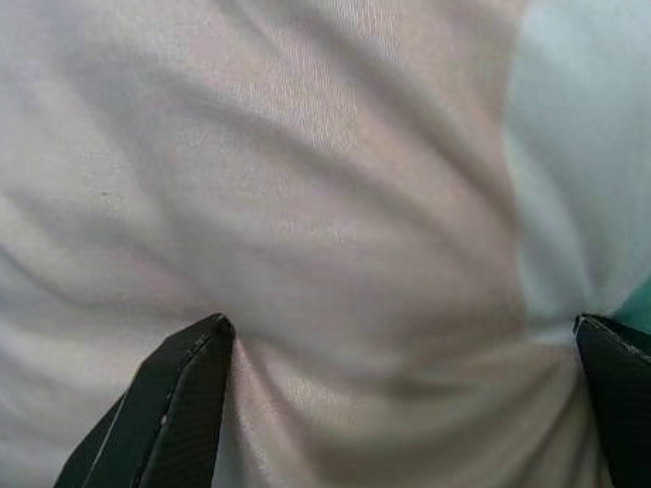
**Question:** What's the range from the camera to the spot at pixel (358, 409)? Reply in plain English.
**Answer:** The scene depth at the spot at pixel (358, 409) is 0.094 metres.

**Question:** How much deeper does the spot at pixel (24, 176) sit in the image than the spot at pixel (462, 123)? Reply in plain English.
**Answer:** Subtracting the depth of the spot at pixel (462, 123) from that of the spot at pixel (24, 176) gives 0.027 metres.

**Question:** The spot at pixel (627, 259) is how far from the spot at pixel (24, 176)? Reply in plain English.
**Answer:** The straight-line distance between the spot at pixel (24, 176) and the spot at pixel (627, 259) is 0.110 metres.

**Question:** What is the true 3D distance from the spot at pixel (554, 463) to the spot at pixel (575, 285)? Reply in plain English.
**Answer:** From the spot at pixel (554, 463) to the spot at pixel (575, 285) it is 0.032 metres.

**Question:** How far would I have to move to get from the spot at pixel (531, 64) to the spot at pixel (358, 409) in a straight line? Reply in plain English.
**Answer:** The direct distance between the spot at pixel (531, 64) and the spot at pixel (358, 409) works out to 0.060 metres.

